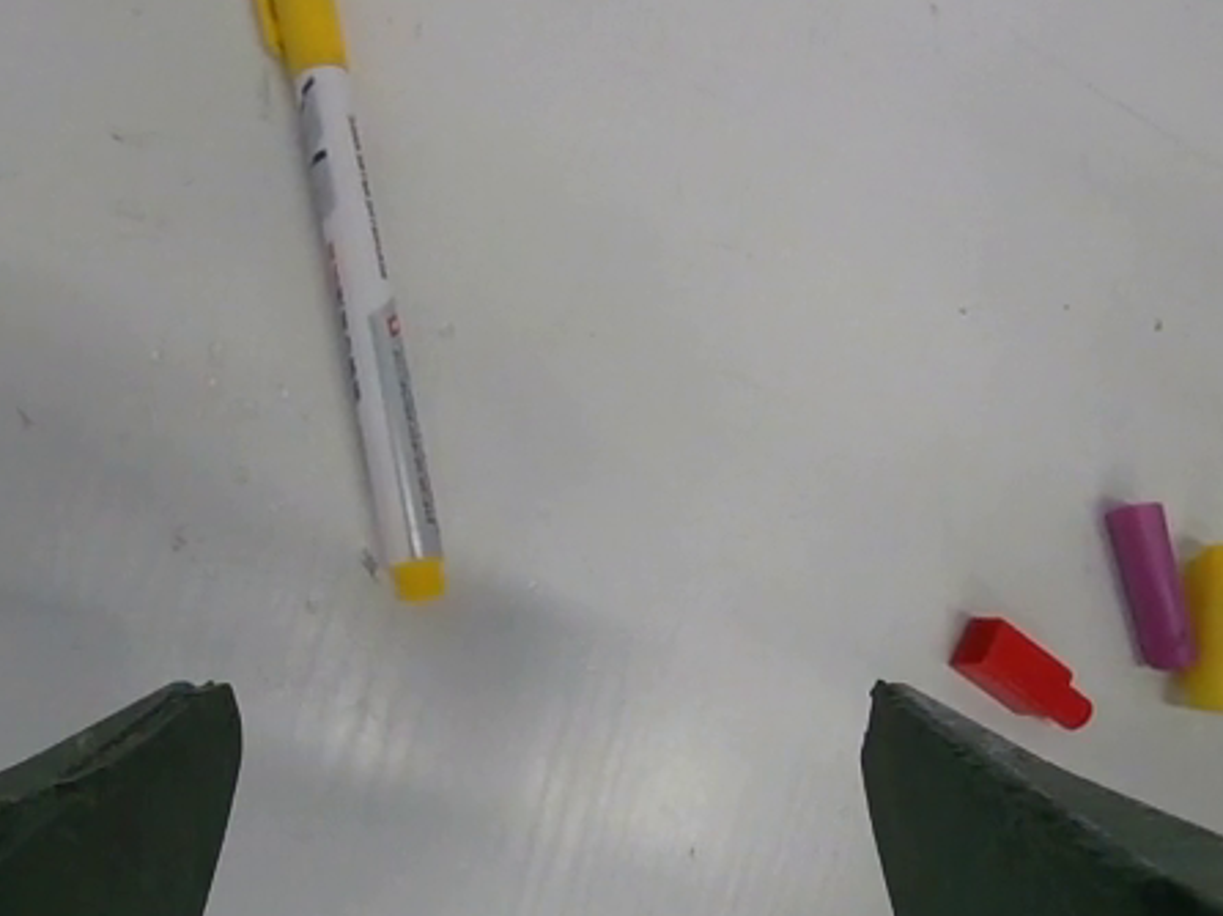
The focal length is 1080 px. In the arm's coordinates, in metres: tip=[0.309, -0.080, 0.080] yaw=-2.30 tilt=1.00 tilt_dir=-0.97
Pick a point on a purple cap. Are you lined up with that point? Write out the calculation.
Purple cap: at (1136, 525)
Where the gripper would land, going straight down: (434, 694)
Gap right in the picture ≈ 0.169 m
Gap up in the picture ≈ 0.040 m
Picture right, in the arm's axes = (cos(yaw), sin(yaw)) = (cos(-2.30), sin(-2.30)) = (-0.666, -0.746)
Picture up, in the arm's axes = (-sin(yaw), cos(yaw)) = (0.746, -0.666)
Move = gap right * picture right + gap up * picture up = 0.169 * (-0.666, -0.746) + 0.040 * (0.746, -0.666) = (-0.083, -0.153) m
Goal = tip + move = (0.309, -0.080) + (-0.083, -0.153) = (0.226, -0.233) m
Distance to move = sqrt((-0.083)^2 + (-0.153)^2) = 0.174 m
Lined up (within 0.02 m)? 0.174 >= 0.02, so no
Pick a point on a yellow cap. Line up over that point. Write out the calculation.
Yellow cap: at (289, 26)
Where the gripper would land, going straight down: (434, 694)
Gap right in the picture ≈ -0.032 m
Gap up in the picture ≈ 0.123 m
Picture right, in the arm's axes = (cos(yaw), sin(yaw)) = (cos(-2.30), sin(-2.30)) = (-0.666, -0.746)
Picture up, in the arm's axes = (-sin(yaw), cos(yaw)) = (0.746, -0.666)
Move = gap right * picture right + gap up * picture up = -0.032 * (-0.666, -0.746) + 0.123 * (0.746, -0.666) = (0.113, -0.058) m
Goal = tip + move = (0.309, -0.080) + (0.113, -0.058) = (0.422, -0.138) m
Distance to move = sqrt(0.113^2 + (-0.058)^2) = 0.127 m
Lined up before the move (within 0.02 m)? 0.127 >= 0.02, so no
